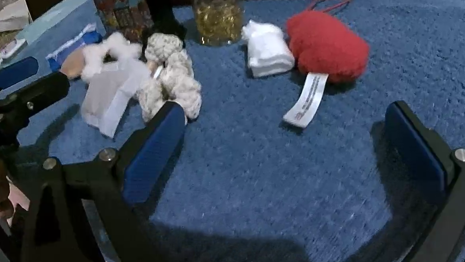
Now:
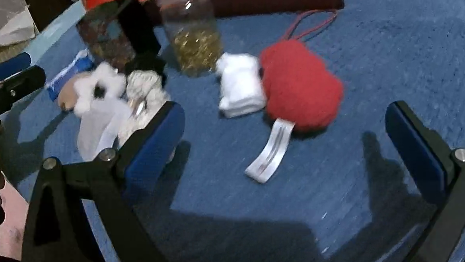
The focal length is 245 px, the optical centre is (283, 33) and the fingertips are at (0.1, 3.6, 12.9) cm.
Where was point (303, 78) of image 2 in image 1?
[334, 33]
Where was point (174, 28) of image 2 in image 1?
out of view
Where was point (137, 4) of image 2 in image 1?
out of view
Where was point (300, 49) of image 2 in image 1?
[325, 15]
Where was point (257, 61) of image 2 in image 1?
[281, 30]
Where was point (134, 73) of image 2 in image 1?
[155, 36]
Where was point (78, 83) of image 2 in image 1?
[86, 51]
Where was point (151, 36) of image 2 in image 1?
[169, 12]
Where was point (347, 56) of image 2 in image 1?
[363, 31]
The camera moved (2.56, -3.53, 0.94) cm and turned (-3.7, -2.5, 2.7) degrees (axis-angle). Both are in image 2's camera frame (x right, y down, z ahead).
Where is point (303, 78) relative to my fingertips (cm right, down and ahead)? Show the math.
Match in image 1: (334, 33)
Lens distortion: small
Without the rotation = (334, 33) rotated by (3.7, 2.5, -2.7) degrees = (345, 14)
Shift in y = 14 - 78 = -64 px
Pixels from centre = 14 - 33 = -19 px
Depth = (focal length * move down - pixels from centre * move ahead) / shift = (245 * (-3.53) - (-19) * 0.94) / (-64) = (-864.85 - (-17.86)) / (-64) = -846.99 / (-64) = 13.2 cm
Right of the camera = (x - centre x) * depth / focal length = (303 - 283) * 13.2 / 245 = 1.1 cm
Down from the camera = (y - centre y) * depth / focal length = (78 - 33) * 13.2 / 245 = 2.4 cm
Offset = (right, down, depth) - fingertips = (1.1, 2.4, 13.2) - (0.1, 3.6, 12.9) = (1.0, -1.2, 0.3) cm
Between the fingers? maybe
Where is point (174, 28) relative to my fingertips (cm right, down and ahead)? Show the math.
Match in image 1: out of view, so can't triangulate
Estimated depth ≈ 17.1 cm
Right of the camera ≈ -8.3 cm
Down from the camera ≈ -0.4 cm
Offset = (right, down, depth) - fingertips = (-8.3, -0.4, 17.1) - (0.1, 3.6, 12.9) = (-8.4, -4.0, 4.2) cm
Between the fingers? no
